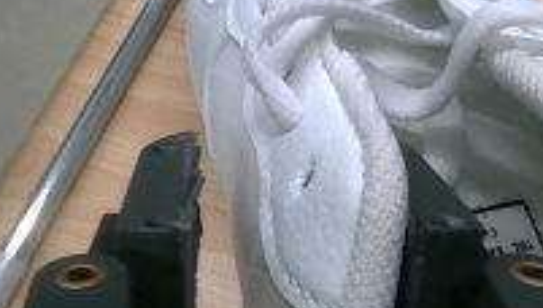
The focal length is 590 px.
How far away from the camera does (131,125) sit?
21.3 centimetres

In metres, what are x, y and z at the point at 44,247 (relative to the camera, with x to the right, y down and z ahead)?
(-0.077, 0.031, 0.193)

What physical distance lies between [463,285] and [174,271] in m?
0.037

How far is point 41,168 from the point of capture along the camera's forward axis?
20.6 centimetres

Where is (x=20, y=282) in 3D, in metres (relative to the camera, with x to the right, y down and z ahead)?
(-0.082, 0.042, 0.187)

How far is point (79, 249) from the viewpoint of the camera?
19.1 cm

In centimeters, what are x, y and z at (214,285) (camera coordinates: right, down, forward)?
(-1.8, 4.0, 18.1)

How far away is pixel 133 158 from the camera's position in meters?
0.206

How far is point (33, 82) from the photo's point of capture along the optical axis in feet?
0.733

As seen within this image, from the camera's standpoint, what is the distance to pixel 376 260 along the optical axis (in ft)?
0.261

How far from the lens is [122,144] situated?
209mm

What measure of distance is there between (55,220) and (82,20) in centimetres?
8.8

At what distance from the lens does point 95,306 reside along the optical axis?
0.065 metres

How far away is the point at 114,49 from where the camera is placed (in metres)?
0.229

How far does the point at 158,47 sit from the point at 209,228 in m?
0.081
